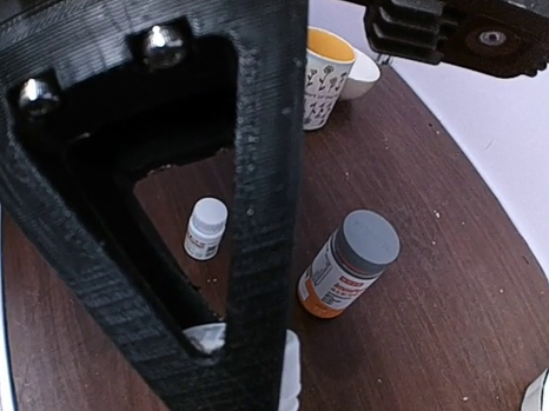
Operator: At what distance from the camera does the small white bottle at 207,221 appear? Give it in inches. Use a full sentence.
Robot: Measured from the camera, the small white bottle at 207,221 is 13.3 in away.
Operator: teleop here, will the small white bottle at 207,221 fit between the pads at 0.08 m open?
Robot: yes
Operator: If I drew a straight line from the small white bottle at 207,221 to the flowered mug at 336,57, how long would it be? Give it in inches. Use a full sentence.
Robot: Taking depth into account, the small white bottle at 207,221 and the flowered mug at 336,57 are 12.0 in apart.
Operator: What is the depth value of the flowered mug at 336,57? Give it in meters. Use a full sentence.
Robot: Seen from the camera, the flowered mug at 336,57 lies at a depth of 0.473 m.
